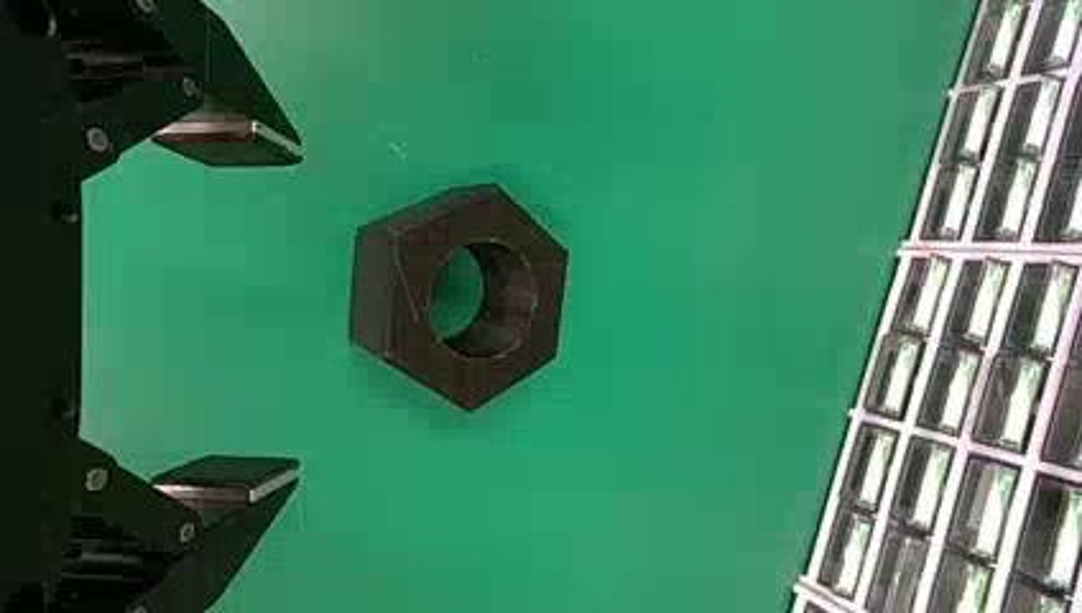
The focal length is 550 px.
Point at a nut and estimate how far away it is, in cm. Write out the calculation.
Position in the image: (470, 363)
Opposite edges: (355, 283), (560, 306)
Apparent span = √((560 − 355)² + (306 − 283)²) = 206 px
Physical span ≈ 9.2 cm
Distance from the camera = focal length × physical span ÷ apparent span = 550 × 9.2 ÷ 206 = 24.6 cm
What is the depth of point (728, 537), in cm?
43.2
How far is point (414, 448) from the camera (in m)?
0.28
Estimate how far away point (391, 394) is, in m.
0.27
